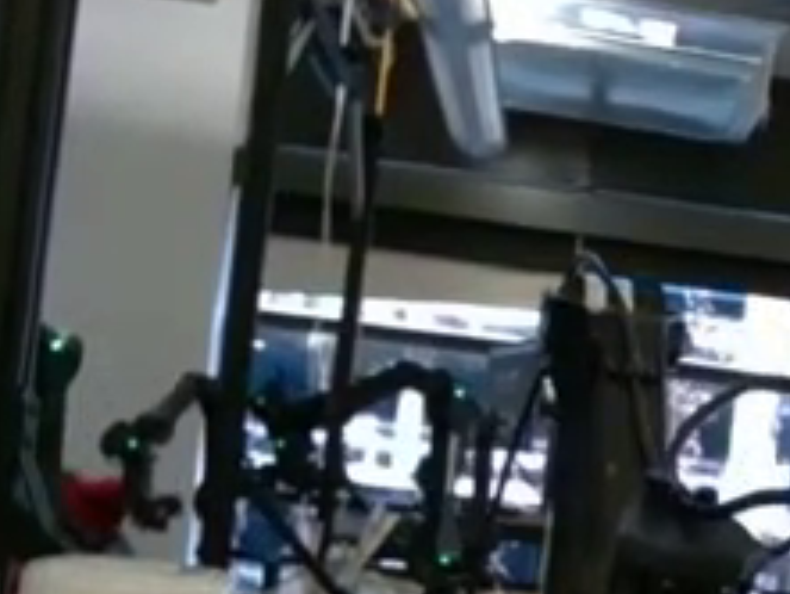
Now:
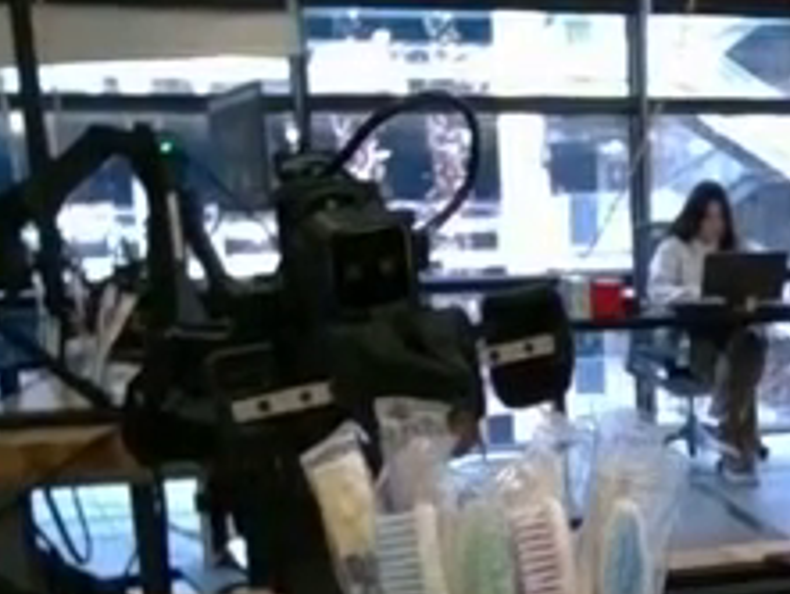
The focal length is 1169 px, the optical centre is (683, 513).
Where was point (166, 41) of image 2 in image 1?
[464, 289]
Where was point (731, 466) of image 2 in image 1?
out of view
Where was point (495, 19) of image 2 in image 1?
[748, 301]
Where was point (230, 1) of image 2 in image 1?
[524, 262]
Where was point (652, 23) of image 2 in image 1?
out of view
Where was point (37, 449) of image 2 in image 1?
out of view
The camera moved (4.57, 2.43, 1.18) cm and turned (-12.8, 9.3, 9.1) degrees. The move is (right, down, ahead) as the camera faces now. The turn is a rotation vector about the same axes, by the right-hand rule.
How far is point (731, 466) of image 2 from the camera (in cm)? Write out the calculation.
Match in image 1: out of view, so can't triangulate
Estimated depth ≈ 442.8 cm
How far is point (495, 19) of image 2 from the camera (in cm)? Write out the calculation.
Match in image 1: (748, 301)
Lens distortion: small
Corrected for the turn = (748, 301) rotated by (12.8, -9.3, -9.1) degrees = (496, 20)
Disparity in x = 496 − 495 = 1 px, too small to triangulate
Estimated depth ≈ 434.2 cm
